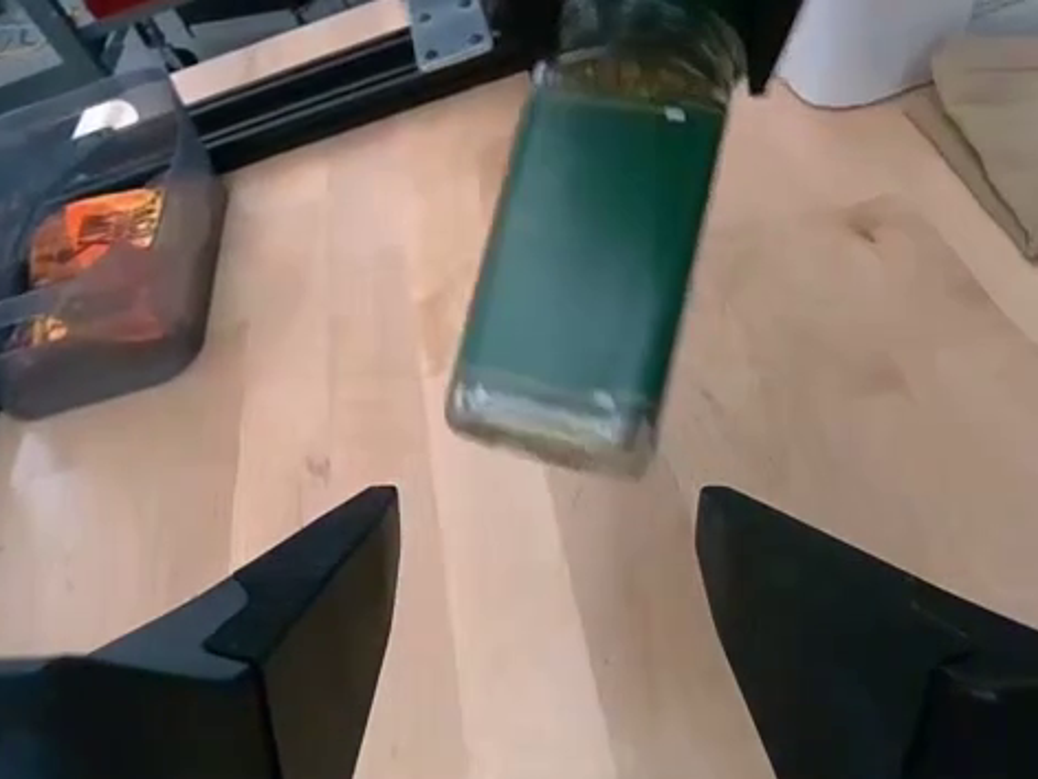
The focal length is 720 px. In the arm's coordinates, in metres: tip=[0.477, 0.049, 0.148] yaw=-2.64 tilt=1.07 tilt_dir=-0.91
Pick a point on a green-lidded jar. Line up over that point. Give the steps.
Green-lidded jar: at (599, 218)
Where the gripper would land: (654, 764)
Error right in the image ≈ 0.015 m (measured in the arm's xy plane; from this camera angle, the point appears left of the landing spot)
Error up in the image ≈ 0.063 m
Image right, in the arm's axes = (cos(yaw), sin(yaw)) = (cos(-2.64), sin(-2.64)) = (-0.877, -0.481)
Image up, in the arm's axes = (-sin(yaw), cos(yaw)) = (0.481, -0.877)
Move = error right · image right + error up · image up = 0.015 · (-0.877, -0.481) + 0.063 · (0.481, -0.877) = (0.017, -0.062) m
Goal = tip + move = (0.477, 0.049) + (0.017, -0.062) = (0.494, -0.013) m
Distance to move = √(0.017² + (-0.062)²) = 0.064 m
Lined up to begin with (within 0.02 m)? 0.064 ≥ 0.02, so no
